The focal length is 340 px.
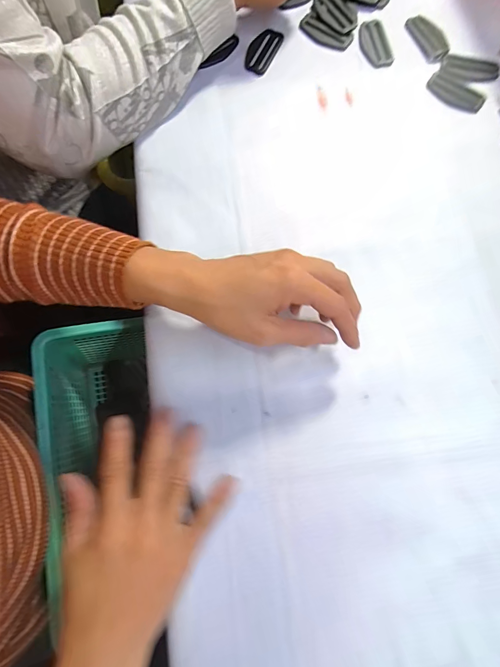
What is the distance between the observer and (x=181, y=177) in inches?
13.11

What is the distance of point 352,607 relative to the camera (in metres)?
0.245

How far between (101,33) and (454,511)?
489mm

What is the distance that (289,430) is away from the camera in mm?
275

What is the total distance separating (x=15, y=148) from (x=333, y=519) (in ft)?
1.336

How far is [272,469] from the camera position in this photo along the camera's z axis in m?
0.269

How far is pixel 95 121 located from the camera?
0.292 metres

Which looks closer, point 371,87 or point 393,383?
point 393,383

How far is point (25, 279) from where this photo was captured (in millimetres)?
258

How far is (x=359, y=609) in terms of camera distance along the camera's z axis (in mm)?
244

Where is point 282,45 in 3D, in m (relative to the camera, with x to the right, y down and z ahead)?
(0.036, -0.319, 0.377)

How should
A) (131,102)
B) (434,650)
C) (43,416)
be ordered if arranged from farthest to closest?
(43,416) → (131,102) → (434,650)

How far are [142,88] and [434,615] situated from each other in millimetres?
486

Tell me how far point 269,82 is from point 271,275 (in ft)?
0.891

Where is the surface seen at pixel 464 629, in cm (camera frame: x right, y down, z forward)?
(15.4, 21.2, 24.4)

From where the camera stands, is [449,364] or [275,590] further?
[449,364]

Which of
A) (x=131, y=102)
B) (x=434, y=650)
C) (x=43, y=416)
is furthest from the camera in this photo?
(x=43, y=416)

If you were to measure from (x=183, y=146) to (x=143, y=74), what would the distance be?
6.4cm

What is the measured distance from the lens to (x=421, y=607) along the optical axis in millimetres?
246

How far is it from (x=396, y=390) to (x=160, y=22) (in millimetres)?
380

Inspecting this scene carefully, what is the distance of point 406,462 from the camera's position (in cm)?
27.0

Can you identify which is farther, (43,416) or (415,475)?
(43,416)

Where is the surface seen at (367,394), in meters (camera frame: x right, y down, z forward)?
(0.098, 0.051, 0.283)
